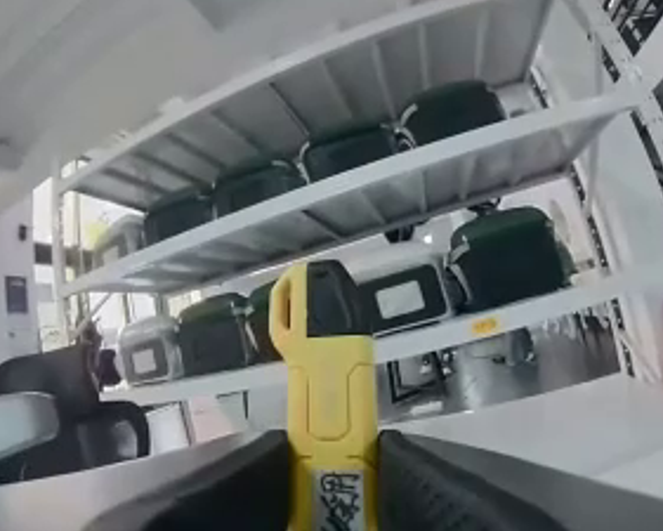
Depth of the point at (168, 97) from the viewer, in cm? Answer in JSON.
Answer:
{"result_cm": 198.8}
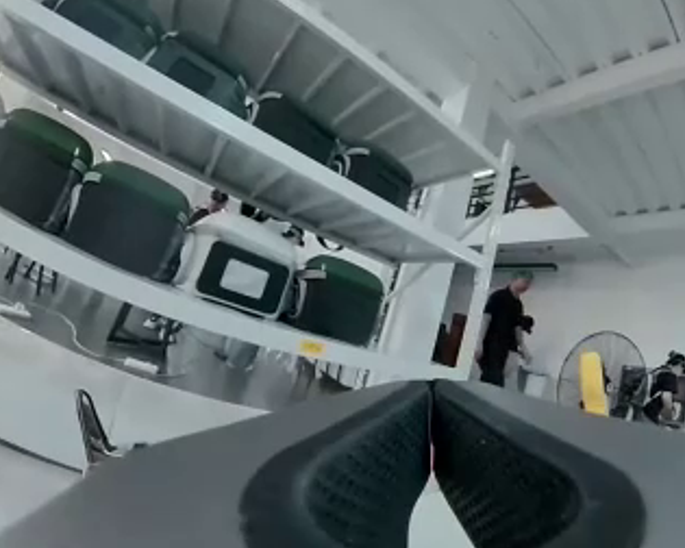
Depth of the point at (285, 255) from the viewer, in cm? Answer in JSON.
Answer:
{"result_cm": 101.5}
